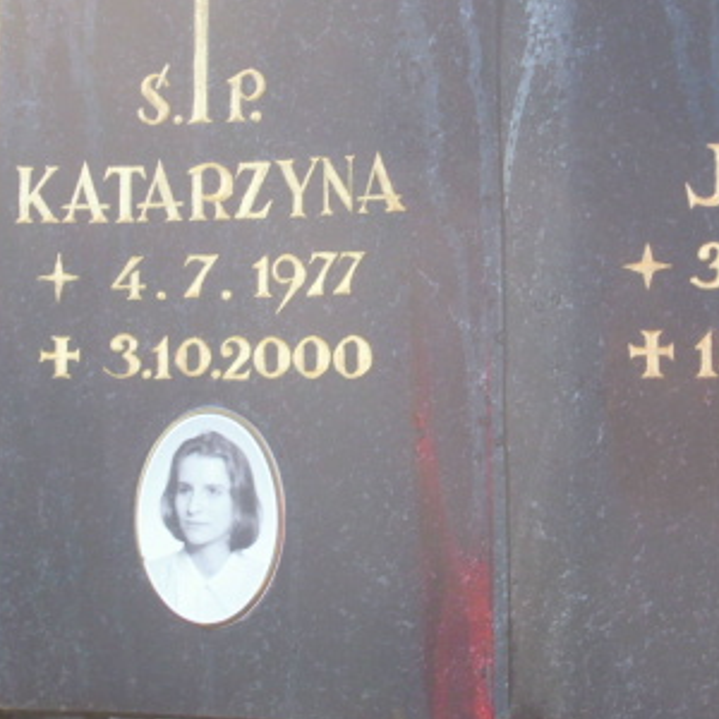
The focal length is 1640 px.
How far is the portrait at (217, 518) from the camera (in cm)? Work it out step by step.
Opposite edges: (208, 410), (208, 627)
True size ~ 14.6 cm
Size in the image = 627 - 410 = 217 px
Depth = focal length * true size / size in the image = 1640 * 14.6 / 217 = 110.3 cm
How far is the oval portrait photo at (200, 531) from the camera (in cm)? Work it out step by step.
Opposite edges: (208, 409), (208, 626)
True size ~ 14.6 cm
Size in the image = 626 - 409 = 217 px
Depth = focal length * true size / size in the image = 1640 * 14.6 / 217 = 110.3 cm
